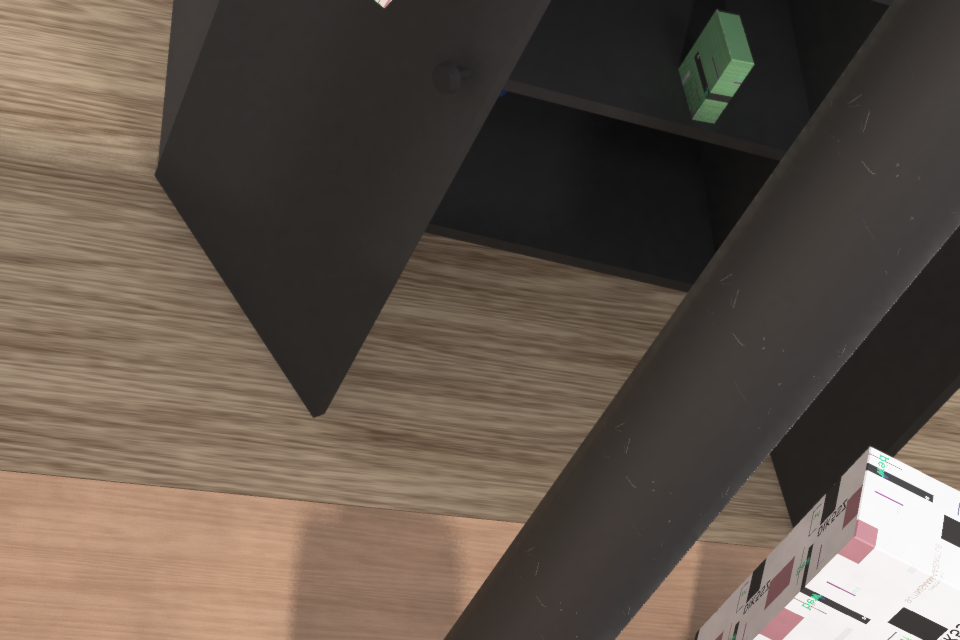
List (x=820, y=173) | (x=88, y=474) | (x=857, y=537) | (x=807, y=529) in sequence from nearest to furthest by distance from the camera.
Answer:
(x=820, y=173), (x=857, y=537), (x=807, y=529), (x=88, y=474)

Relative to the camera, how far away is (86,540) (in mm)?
1046

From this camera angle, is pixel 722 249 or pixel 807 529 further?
pixel 807 529

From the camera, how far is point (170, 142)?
1993 millimetres

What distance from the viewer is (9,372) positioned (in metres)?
1.823

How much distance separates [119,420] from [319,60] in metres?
0.396

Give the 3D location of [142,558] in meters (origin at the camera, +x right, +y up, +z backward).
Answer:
(-0.184, -0.130, -1.052)

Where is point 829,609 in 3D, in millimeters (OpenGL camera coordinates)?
(184, -152, -1013)

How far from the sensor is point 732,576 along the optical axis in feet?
3.940

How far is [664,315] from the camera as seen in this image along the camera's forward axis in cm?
220.1

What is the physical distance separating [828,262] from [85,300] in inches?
55.35

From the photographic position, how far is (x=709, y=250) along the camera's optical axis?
227.3 cm

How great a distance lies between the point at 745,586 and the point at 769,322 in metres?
0.520

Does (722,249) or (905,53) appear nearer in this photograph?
(905,53)

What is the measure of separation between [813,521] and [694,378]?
1.386 feet

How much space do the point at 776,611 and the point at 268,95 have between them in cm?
94.9

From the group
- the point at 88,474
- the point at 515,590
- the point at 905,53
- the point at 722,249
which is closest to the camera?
the point at 905,53

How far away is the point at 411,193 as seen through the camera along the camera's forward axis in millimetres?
1696

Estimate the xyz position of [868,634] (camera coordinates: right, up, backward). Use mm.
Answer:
(205, -166, -1018)

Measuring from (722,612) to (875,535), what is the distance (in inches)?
6.92

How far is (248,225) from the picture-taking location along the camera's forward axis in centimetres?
191.9

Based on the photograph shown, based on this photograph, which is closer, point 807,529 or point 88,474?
point 807,529

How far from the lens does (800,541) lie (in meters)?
1.051
